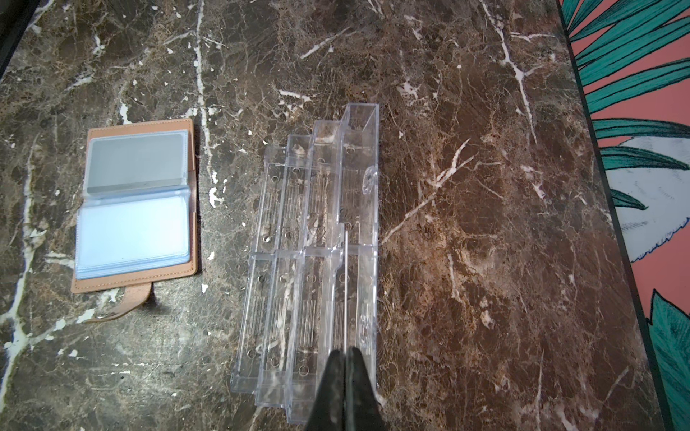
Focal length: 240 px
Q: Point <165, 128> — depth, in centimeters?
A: It's roughly 25.8 cm from the lens.
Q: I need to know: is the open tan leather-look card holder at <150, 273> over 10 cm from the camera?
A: yes
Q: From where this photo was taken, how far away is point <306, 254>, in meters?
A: Somewhere near 0.244 m.
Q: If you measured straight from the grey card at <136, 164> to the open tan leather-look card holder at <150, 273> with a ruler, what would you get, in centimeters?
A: Just about 10.4 cm.
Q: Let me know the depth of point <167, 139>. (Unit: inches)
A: It's about 9.9 in away.
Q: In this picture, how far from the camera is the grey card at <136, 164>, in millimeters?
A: It's about 241 mm away.
